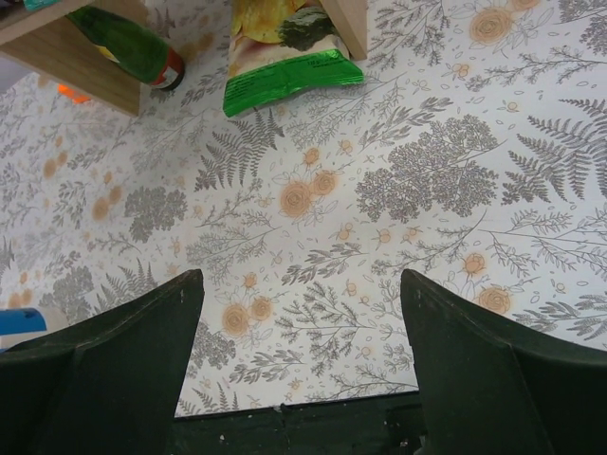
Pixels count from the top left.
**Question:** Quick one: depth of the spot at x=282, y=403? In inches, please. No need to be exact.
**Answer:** Around 17 in

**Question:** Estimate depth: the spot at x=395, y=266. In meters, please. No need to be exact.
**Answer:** Around 0.40 m

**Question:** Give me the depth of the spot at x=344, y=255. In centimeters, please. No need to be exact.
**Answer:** Around 42 cm

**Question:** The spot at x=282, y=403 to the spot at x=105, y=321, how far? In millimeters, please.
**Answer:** Around 383 mm

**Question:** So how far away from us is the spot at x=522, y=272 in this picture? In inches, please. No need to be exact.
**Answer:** Around 14 in

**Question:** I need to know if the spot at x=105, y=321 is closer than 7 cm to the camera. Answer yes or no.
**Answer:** No

